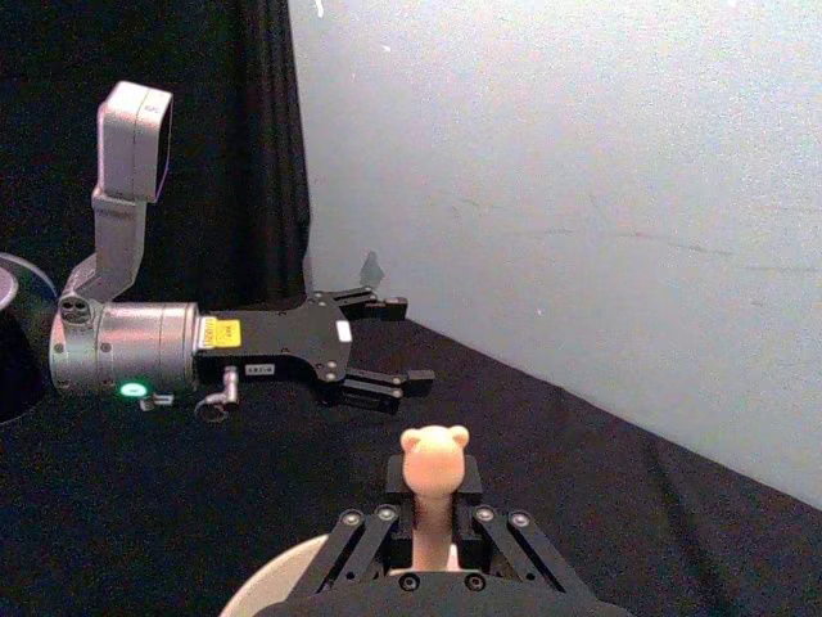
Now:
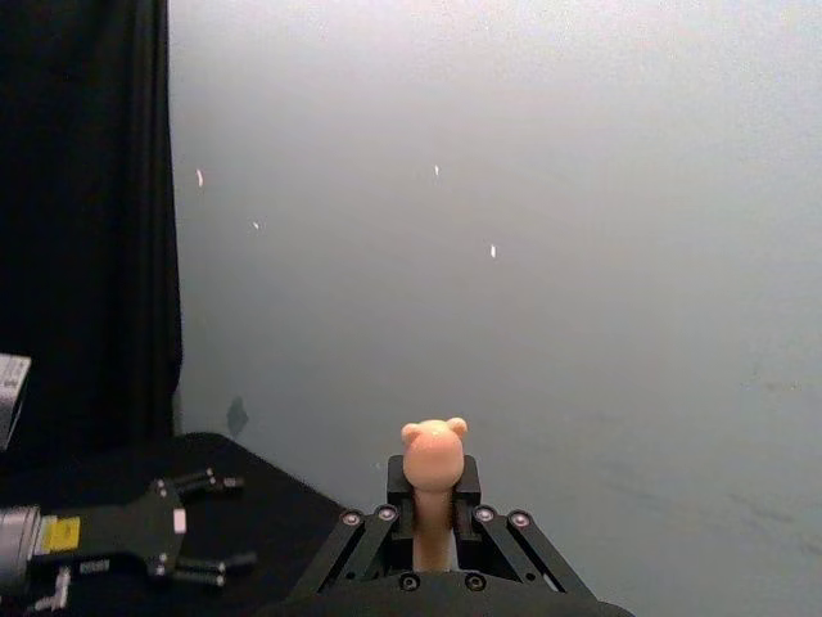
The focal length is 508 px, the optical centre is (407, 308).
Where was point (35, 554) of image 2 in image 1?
[199, 348]
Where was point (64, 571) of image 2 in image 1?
[230, 370]
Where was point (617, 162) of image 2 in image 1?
out of view
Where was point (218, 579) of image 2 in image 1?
[395, 391]
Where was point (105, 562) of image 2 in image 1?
[271, 366]
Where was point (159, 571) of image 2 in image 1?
[330, 377]
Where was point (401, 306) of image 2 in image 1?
[578, 113]
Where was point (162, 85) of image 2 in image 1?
out of view
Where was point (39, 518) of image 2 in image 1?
[198, 316]
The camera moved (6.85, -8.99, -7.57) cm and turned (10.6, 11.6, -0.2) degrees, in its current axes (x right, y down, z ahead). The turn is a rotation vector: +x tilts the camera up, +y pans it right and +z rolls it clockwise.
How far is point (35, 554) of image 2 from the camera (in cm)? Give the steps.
Match in image 1: (199, 348)
Lens distortion: small
Without the rotation = (199, 348) rotated by (-10.6, -11.6, 0.2) degrees = (55, 455)
Shift in y = 455 - 554 = -99 px
Pixels from centre = 455 - 308 = 147 px
Depth = (focal length * move down - pixels from centre * move ahead) / shift = (508 * (-8.99) - 147 * (-7.57)) / (-99) = (-4566.92 - (-1112.79)) / (-99) = -3454.13 / (-99) = 34.9 cm
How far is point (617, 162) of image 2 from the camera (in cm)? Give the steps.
Match in image 1: out of view, so can't triangulate
Depth ~ 43.1 cm
